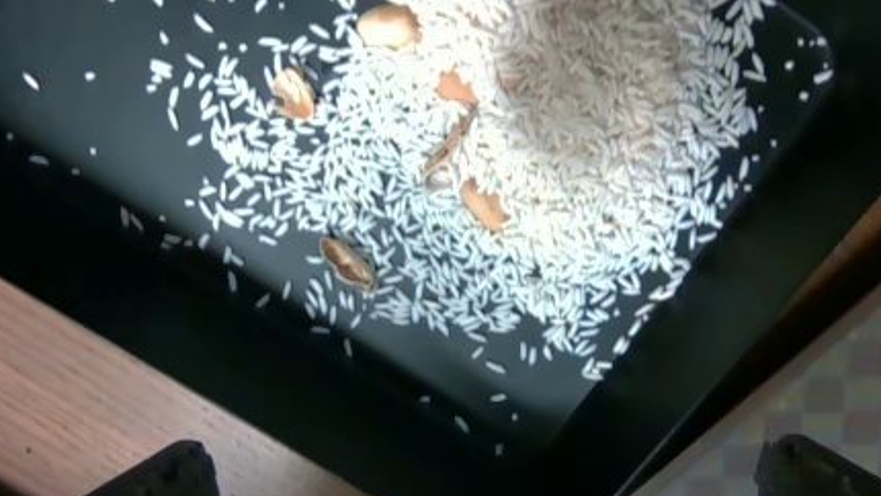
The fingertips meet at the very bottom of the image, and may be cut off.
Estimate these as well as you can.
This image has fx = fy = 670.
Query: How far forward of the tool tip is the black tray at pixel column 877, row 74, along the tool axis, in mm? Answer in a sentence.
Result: That'd be 103 millimetres.
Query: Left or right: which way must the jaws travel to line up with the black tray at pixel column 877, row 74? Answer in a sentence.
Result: For the black tray at pixel column 877, row 74, it's right.
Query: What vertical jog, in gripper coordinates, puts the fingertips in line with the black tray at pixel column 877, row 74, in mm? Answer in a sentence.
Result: Move the gripper 35 millimetres up.
